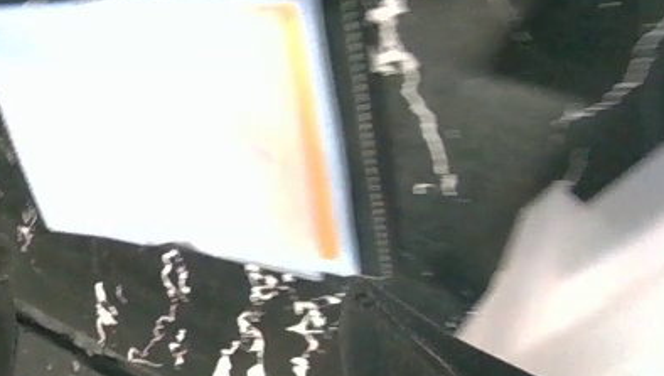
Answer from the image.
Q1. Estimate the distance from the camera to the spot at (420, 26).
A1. 197mm

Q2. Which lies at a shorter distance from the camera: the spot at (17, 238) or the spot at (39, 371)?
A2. the spot at (17, 238)

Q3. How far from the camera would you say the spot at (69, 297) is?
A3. 333mm

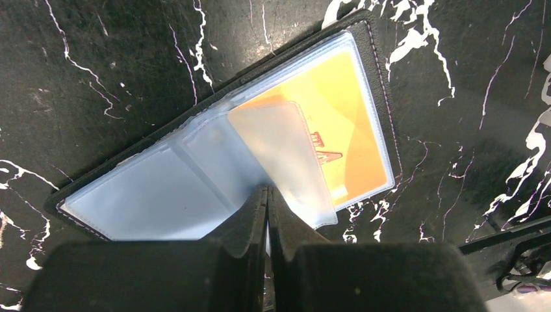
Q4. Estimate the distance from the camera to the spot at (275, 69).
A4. 115mm

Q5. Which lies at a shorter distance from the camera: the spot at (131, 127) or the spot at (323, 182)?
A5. the spot at (131, 127)

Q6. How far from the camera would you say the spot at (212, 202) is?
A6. 141mm

